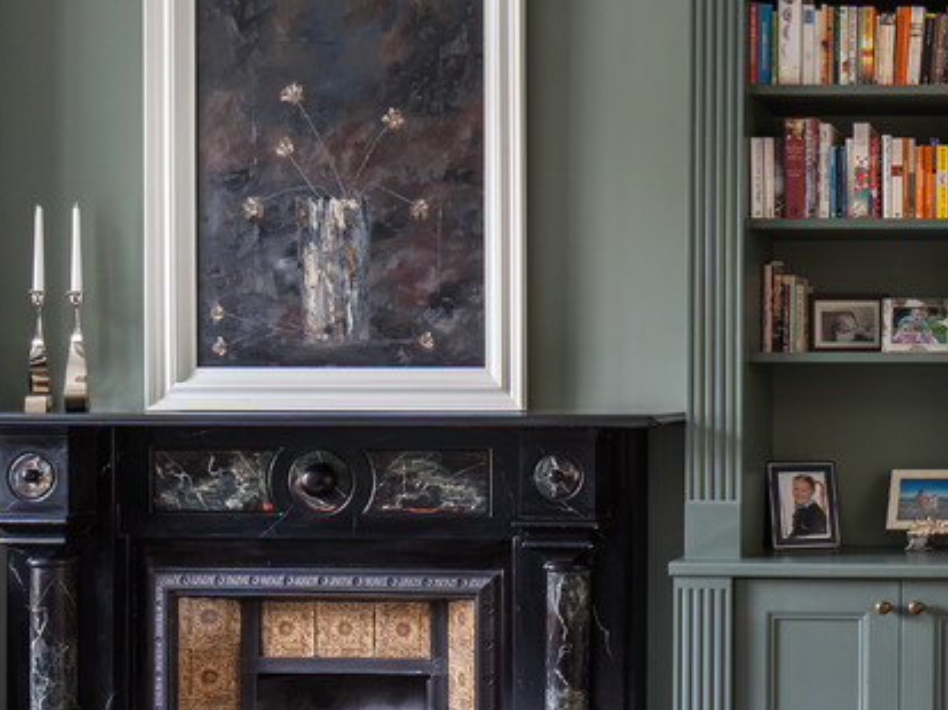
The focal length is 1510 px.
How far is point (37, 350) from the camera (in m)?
4.016
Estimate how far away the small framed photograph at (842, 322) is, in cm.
408.2
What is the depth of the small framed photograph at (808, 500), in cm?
406.2
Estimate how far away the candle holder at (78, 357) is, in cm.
402.0
